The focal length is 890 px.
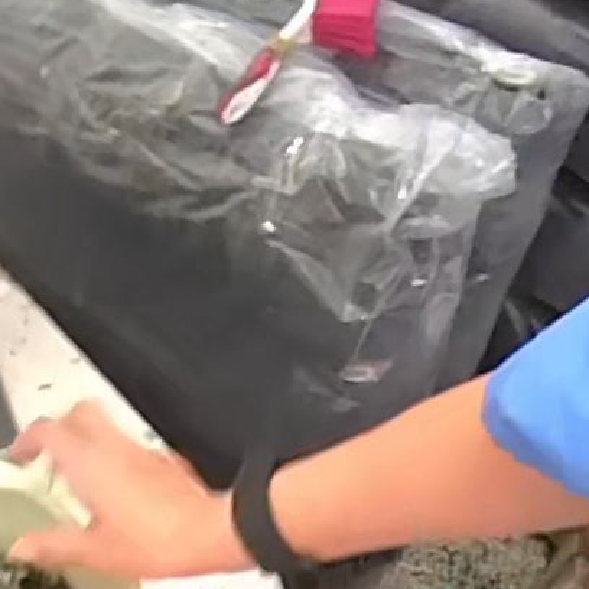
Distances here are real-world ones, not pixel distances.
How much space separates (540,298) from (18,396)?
747 millimetres

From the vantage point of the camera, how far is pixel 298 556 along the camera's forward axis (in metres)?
0.438

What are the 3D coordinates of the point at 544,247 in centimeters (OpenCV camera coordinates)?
(32.6, -6.2, 117.0)

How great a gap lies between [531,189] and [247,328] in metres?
0.325

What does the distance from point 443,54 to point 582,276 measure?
42.6 cm

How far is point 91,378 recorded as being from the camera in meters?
0.735

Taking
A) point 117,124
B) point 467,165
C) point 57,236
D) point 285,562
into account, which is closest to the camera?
point 285,562

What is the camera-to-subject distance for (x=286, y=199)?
768 mm

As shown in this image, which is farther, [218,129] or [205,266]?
[205,266]

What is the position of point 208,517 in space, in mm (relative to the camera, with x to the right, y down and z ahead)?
(-44, 113, 455)

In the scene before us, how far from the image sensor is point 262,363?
2.761 feet

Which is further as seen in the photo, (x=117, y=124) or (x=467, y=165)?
(x=117, y=124)

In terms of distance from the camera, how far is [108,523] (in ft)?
1.505

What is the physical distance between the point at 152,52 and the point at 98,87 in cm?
6.2

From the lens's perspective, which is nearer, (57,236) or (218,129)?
(218,129)

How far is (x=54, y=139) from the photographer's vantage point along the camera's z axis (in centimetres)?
88.9

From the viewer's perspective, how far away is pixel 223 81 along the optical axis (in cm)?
80.9

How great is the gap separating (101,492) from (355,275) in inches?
14.09

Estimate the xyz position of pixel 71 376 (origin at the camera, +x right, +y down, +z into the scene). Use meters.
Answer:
(-0.184, 0.067, 0.732)

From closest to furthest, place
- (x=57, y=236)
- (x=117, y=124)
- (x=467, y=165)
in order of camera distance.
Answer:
(x=467, y=165)
(x=117, y=124)
(x=57, y=236)

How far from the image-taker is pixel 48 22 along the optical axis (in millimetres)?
904

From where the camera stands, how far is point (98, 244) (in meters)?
0.917

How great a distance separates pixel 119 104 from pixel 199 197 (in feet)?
0.409
